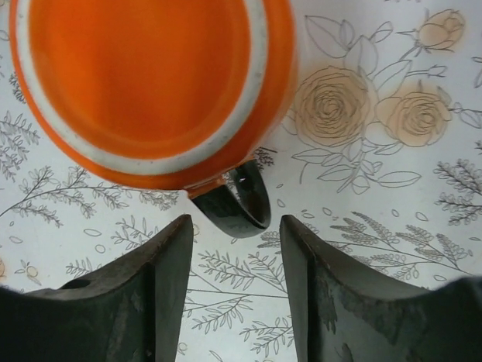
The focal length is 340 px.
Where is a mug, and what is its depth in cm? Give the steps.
Position in the image: (156, 69)
Edges: (34, 113), (284, 113)
Size in the image = 284 - 34 = 250 px
Physical size ≈ 8.9 cm
Depth = focal length * physical size / size in the image = 340 * 8.9 / 250 = 12.1 cm
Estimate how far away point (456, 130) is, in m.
0.159
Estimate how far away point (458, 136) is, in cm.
16.0
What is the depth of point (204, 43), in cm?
10.9
